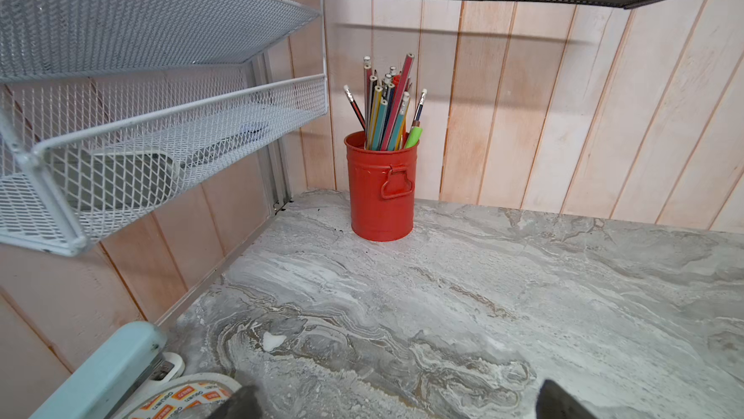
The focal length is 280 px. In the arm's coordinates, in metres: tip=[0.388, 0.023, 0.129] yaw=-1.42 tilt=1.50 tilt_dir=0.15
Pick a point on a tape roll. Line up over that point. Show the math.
Tape roll: pixel (166, 413)
Going straight down, the gripper lands: below the image
Offset right in the image ≈ -0.158 m
Offset up in the image ≈ 0.050 m
Image right, in the arm's axes = (cos(yaw), sin(yaw)) = (cos(-1.42), sin(-1.42)) = (0.150, -0.989)
Image up, in the arm's axes = (-sin(yaw), cos(yaw)) = (0.989, 0.150)
Move = offset right × image right + offset up × image up = -0.158 × (0.150, -0.989) + 0.050 × (0.989, 0.150) = (0.026, 0.164) m
Target = tip + move = (0.388, 0.023) + (0.026, 0.164) = (0.414, 0.187) m
Distance to move = √(0.026² + 0.164²) = 0.166 m
Lined up to begin with (within 0.02 m)? 0.166 ≥ 0.02, so no
